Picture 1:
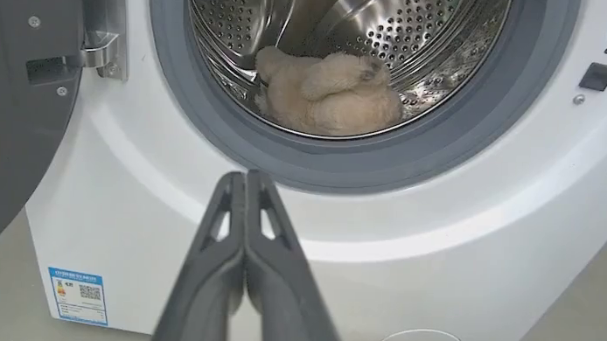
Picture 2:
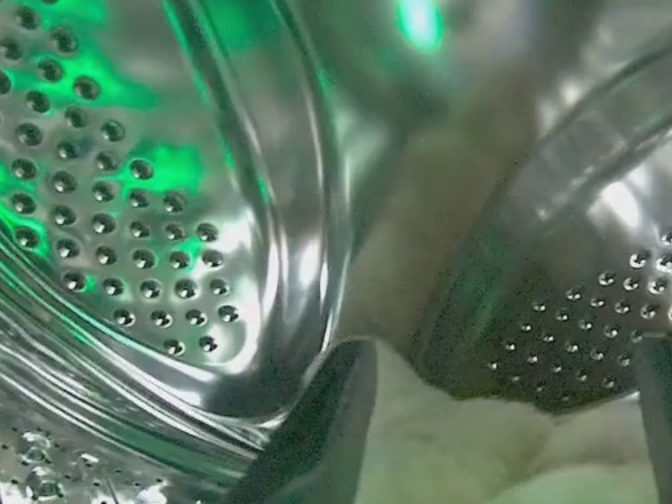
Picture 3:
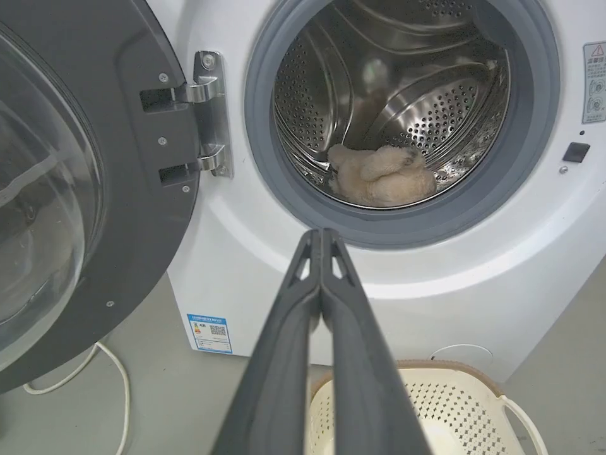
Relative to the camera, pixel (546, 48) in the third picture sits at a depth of 0.264m.
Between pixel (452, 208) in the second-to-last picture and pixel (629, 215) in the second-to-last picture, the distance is 0.089m.
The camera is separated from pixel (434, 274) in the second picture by 0.313m.
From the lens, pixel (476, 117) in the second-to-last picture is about 0.294m away.
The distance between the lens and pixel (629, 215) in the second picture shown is 0.304m.
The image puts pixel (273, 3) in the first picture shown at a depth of 0.704m.
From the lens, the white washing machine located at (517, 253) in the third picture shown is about 0.394m away.
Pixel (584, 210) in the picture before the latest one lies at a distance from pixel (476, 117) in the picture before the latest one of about 0.070m.
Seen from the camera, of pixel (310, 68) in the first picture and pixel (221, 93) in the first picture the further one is pixel (310, 68) in the first picture.
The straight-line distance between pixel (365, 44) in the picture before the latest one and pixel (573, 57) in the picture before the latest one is 0.090m.
